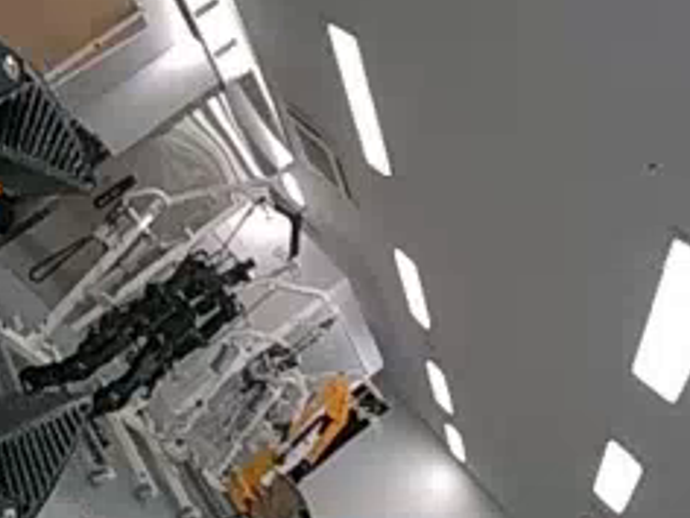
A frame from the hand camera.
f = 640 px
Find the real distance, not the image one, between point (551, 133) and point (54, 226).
13.4 feet.
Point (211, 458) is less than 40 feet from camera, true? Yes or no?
Yes.
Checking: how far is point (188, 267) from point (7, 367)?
3.4 feet.
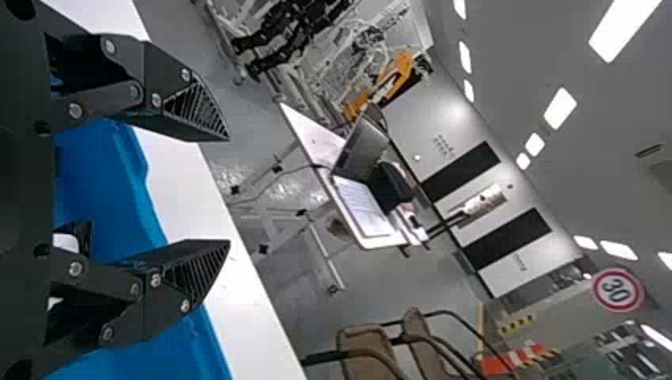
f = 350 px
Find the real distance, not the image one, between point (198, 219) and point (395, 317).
9.6 feet.
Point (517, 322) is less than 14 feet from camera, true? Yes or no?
No.
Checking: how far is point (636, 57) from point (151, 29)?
12.3 feet.
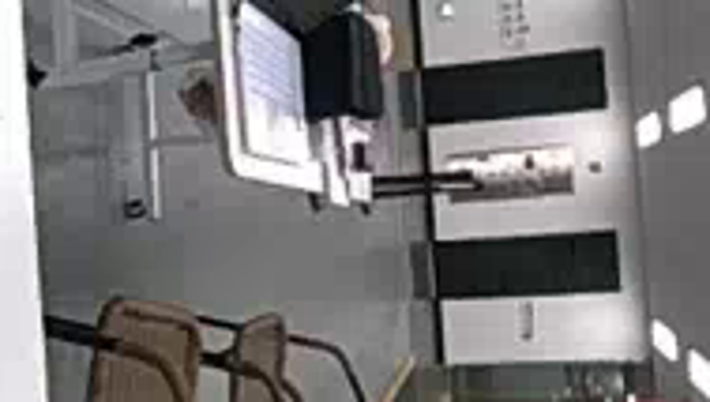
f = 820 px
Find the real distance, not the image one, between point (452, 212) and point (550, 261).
4.1 feet.
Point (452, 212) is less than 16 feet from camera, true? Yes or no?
No.
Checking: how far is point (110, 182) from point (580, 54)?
24.5 feet.
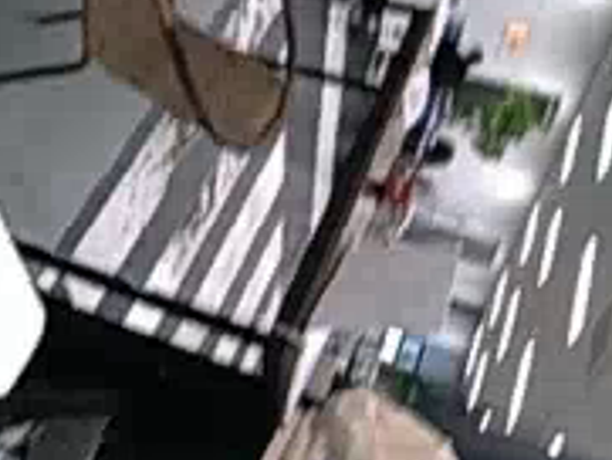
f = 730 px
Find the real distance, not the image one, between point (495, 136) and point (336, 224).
29.4 feet.
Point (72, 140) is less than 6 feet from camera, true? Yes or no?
No.
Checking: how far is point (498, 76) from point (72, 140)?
27.8 feet.
